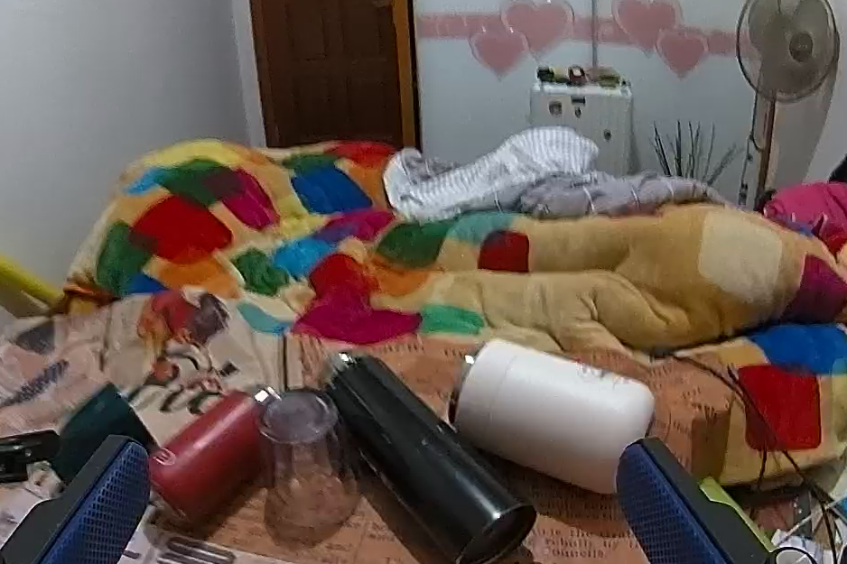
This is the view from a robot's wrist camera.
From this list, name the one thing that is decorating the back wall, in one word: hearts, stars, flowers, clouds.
Hearts
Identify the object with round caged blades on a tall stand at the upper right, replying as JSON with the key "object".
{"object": "fan"}
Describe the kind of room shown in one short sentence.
It looks like a bedroom with a bed behind a cluttered surface.
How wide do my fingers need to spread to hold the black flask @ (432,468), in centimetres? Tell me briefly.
Maybe 5.9cm.
